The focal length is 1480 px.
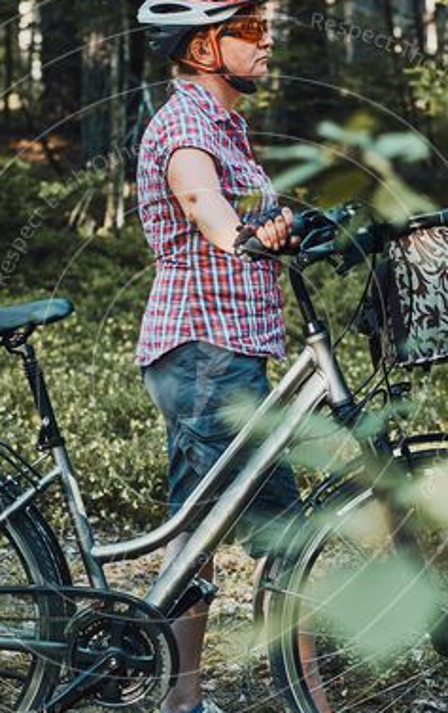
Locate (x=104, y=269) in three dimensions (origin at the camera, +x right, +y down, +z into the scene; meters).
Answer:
(-1.15, -0.84, 14.28)

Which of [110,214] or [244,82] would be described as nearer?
[244,82]

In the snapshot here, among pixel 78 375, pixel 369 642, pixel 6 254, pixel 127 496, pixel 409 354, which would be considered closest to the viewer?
pixel 369 642

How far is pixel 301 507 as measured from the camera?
436 centimetres

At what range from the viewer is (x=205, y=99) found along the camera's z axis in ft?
14.7

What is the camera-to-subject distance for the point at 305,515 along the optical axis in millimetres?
4333

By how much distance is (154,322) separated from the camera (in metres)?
4.62

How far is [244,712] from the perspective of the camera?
5348mm

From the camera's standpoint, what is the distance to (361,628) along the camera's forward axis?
2.03m

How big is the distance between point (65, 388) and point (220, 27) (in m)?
5.38

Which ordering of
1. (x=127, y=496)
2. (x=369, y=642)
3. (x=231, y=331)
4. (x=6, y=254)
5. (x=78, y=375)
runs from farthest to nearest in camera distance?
(x=6, y=254), (x=78, y=375), (x=127, y=496), (x=231, y=331), (x=369, y=642)

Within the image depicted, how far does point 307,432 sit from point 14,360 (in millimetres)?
6719

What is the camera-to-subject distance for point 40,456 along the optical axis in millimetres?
8389

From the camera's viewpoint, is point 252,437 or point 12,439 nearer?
point 252,437

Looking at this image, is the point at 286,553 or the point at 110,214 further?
the point at 110,214

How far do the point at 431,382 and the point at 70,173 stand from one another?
13679mm

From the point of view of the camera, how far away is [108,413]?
9082 millimetres

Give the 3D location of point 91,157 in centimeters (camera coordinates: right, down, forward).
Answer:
(-137, -204, 1531)

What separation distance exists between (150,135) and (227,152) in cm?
25

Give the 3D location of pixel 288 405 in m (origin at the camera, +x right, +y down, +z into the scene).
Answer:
(0.19, 0.15, 4.48)

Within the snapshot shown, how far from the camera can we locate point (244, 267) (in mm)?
4576

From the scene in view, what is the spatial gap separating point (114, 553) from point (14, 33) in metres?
16.3

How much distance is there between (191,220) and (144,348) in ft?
1.47
